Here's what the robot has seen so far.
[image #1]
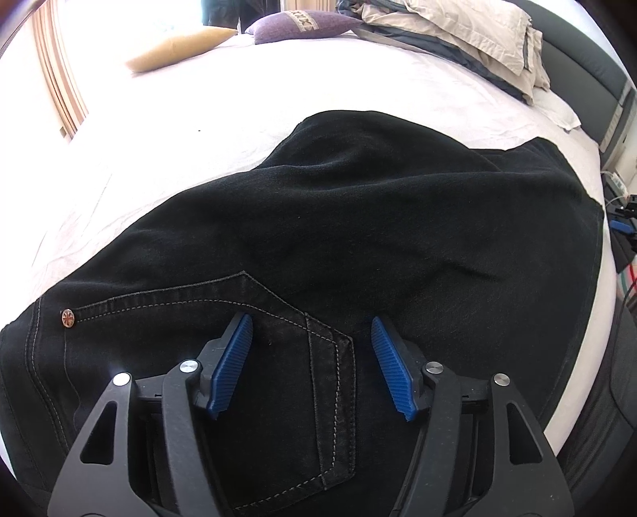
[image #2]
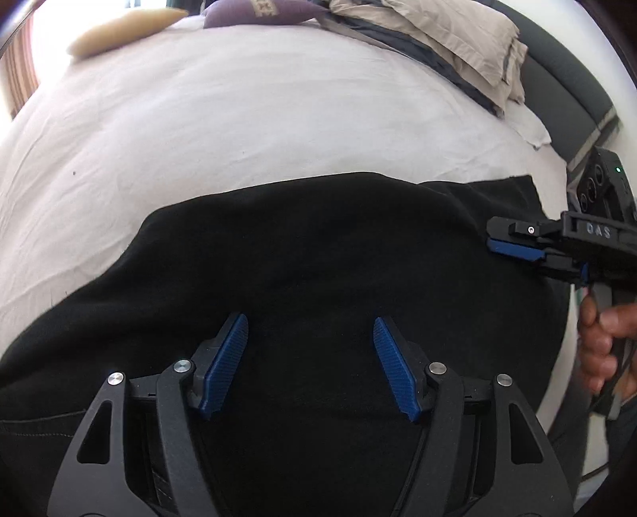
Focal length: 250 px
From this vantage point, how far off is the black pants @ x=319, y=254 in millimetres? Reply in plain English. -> Roughly 142 mm.
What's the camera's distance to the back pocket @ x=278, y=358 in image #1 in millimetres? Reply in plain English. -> Roughly 113 mm from the viewpoint.
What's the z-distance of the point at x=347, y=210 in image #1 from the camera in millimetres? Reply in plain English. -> Somewhere near 121 mm.
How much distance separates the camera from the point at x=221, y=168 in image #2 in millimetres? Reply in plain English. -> 189 mm from the camera.
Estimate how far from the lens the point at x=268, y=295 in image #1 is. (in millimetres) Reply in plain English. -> It's roughly 117 mm from the lens.
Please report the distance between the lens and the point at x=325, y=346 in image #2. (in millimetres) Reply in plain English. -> It's 126 mm away.
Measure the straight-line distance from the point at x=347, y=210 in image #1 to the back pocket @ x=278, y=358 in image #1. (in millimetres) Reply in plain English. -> That's roughly 80 mm.
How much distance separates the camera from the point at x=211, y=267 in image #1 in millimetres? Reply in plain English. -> Around 113 mm.
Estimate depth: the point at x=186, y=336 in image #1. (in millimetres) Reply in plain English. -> 105 mm, roughly.
